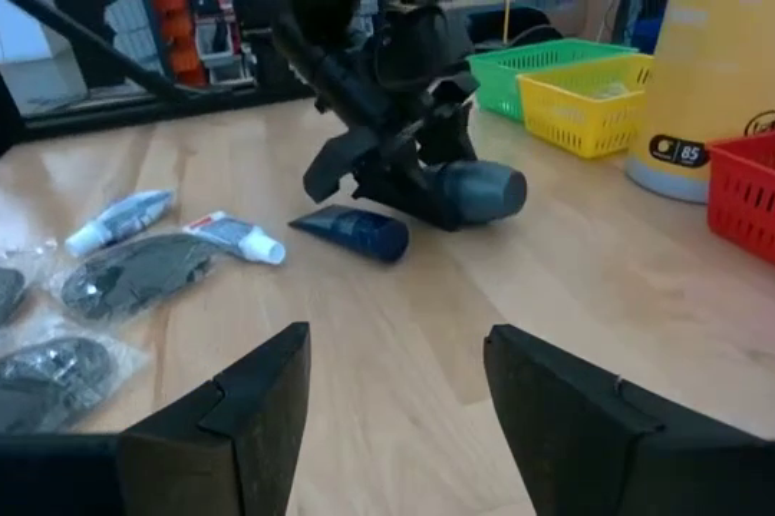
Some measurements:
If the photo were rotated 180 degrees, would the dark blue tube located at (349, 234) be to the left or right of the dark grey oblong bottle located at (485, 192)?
right
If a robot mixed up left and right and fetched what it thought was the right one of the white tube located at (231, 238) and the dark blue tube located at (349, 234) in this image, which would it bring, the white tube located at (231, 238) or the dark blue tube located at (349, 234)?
the white tube
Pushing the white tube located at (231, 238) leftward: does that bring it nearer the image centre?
no
